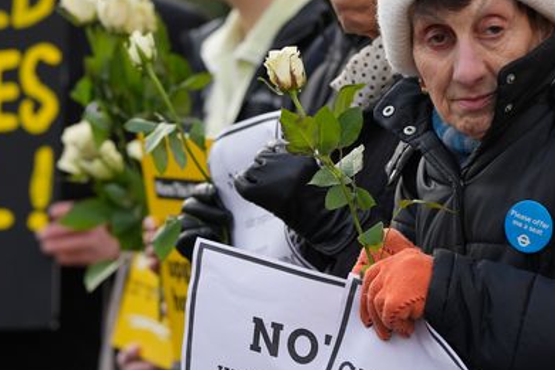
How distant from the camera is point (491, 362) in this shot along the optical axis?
6166 mm

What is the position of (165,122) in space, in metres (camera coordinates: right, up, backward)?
(-0.24, 0.13, -8.69)

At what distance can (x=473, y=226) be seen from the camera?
252 inches

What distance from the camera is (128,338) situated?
9947mm

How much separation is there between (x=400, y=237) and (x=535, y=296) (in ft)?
1.75

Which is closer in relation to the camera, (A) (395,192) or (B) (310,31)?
(A) (395,192)

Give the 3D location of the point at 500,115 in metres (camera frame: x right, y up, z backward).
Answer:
(0.35, 0.11, -6.33)

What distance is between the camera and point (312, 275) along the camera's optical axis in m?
6.90

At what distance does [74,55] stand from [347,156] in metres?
4.74

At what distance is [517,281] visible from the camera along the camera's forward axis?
614 cm

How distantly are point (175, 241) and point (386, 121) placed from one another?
1.67 meters

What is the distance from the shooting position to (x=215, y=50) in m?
10.5

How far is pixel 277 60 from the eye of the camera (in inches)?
278

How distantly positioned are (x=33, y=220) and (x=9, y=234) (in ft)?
0.30

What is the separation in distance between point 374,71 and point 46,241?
327 centimetres

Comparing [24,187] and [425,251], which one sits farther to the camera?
[24,187]

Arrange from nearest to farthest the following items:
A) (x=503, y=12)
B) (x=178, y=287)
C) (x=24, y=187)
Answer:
(x=503, y=12), (x=178, y=287), (x=24, y=187)

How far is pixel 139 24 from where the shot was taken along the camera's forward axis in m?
9.61

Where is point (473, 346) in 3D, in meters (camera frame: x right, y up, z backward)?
(0.30, -0.25, -6.21)

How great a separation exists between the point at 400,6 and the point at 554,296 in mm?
687

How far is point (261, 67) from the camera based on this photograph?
970cm

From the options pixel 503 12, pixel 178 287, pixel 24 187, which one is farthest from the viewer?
pixel 24 187

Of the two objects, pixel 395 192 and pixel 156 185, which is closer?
pixel 395 192
